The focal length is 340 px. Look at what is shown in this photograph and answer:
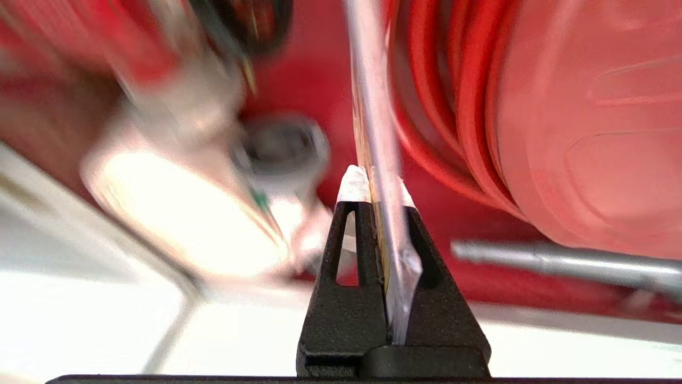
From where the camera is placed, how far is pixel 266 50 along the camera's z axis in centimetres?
22.6

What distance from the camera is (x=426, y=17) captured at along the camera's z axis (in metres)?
0.22

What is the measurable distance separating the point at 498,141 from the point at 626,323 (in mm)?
389

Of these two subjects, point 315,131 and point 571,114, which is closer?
point 571,114

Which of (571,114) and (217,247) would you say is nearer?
(571,114)

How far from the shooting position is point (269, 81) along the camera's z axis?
1.208 feet

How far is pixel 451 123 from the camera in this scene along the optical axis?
285 millimetres

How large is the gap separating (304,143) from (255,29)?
19.1 cm

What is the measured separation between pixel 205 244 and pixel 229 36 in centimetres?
33.6

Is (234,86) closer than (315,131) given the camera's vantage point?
Yes

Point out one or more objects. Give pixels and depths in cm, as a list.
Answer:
- hose reel [533, 118]: 19.5 cm

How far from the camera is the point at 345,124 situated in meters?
0.40

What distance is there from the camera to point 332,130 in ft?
1.34

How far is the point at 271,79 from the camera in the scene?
36.5 cm

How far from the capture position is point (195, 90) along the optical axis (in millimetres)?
276

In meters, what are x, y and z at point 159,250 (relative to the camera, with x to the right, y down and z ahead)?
(-0.252, 0.079, 0.471)

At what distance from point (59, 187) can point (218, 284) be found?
0.26 meters

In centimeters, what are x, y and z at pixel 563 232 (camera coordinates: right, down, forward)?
(16.0, 2.8, 24.7)
